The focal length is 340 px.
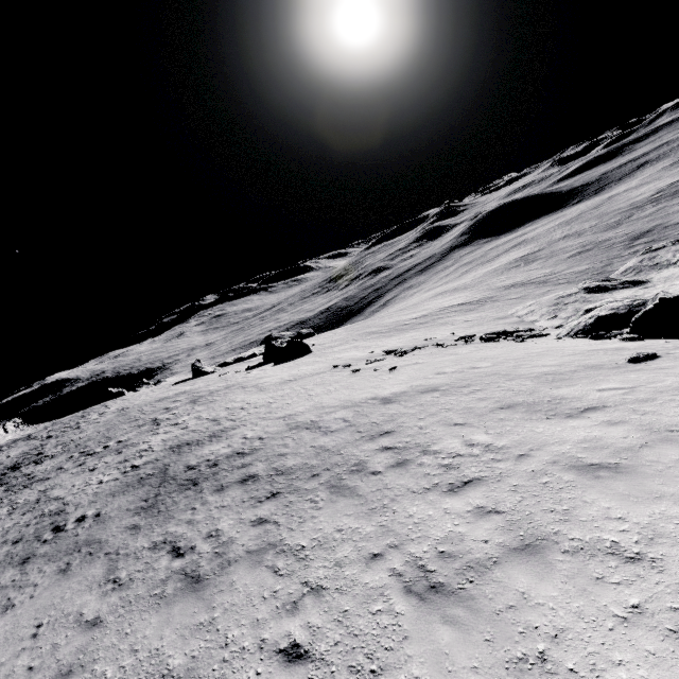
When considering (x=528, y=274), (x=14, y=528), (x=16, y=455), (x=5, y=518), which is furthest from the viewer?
(x=528, y=274)

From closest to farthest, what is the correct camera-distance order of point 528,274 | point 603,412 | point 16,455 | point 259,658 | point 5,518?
point 259,658, point 603,412, point 5,518, point 16,455, point 528,274

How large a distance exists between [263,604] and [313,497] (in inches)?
119

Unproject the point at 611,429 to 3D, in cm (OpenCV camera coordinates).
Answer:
(631, 208, 787)

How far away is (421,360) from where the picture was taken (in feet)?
71.6

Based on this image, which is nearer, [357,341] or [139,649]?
[139,649]

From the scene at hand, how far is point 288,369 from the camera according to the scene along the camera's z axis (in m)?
31.6

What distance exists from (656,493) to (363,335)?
131ft

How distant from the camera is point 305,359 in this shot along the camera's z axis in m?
36.8

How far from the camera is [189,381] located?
43.1m

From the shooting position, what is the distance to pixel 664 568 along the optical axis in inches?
179

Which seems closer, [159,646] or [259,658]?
[259,658]

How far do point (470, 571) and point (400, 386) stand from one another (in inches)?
437

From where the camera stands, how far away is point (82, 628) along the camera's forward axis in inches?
310

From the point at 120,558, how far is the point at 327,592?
7.60m

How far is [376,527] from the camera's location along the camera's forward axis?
7.42 meters

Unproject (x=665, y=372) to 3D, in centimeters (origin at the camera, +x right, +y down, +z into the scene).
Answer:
(963, 99, 1002)

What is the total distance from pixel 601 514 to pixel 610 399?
4.89 meters

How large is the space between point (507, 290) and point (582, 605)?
50490 millimetres

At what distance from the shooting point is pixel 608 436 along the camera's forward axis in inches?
301

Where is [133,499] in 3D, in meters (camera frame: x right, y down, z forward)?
(-8.48, 6.56, 13.95)

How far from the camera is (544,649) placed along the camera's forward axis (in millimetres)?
4203
